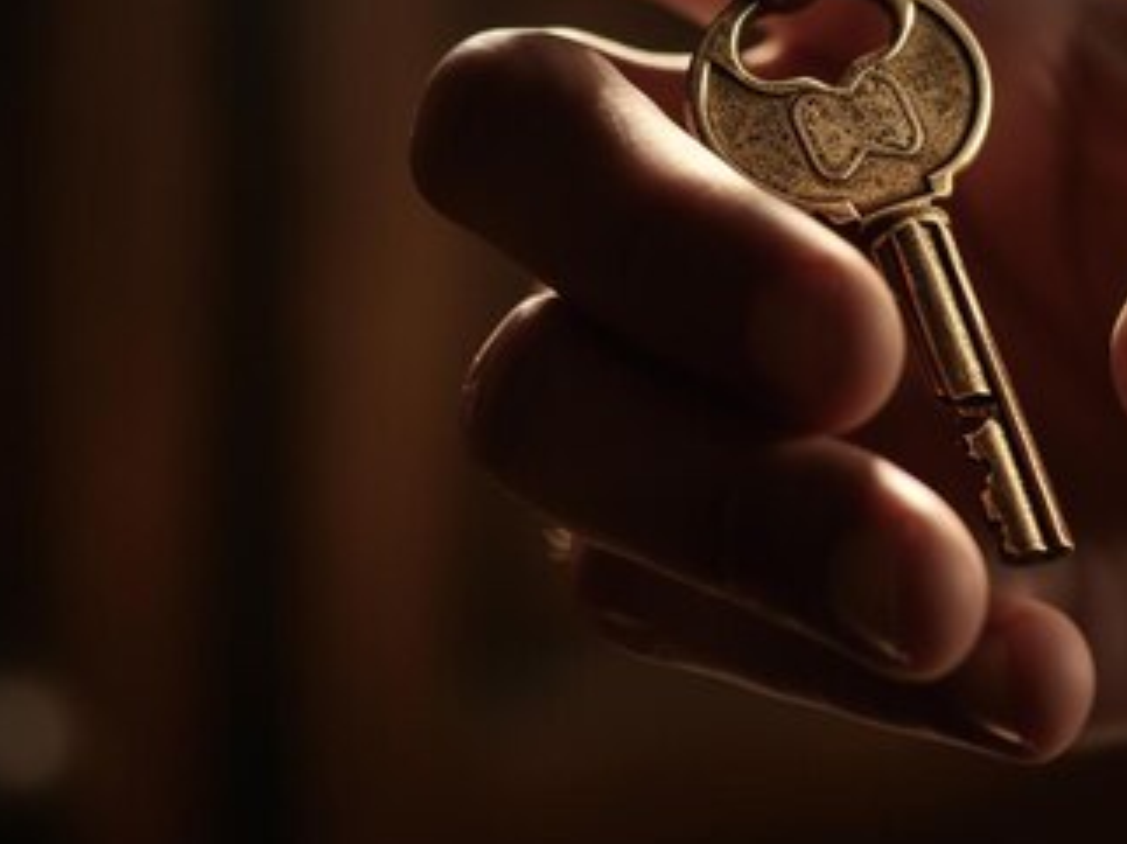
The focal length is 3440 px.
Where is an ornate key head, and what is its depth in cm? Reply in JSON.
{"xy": [855, 113], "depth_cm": 33.6}
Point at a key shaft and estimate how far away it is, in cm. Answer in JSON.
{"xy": [971, 383], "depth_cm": 32.7}
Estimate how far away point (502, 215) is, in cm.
33.1
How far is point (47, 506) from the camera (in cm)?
57.5
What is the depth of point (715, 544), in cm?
31.9
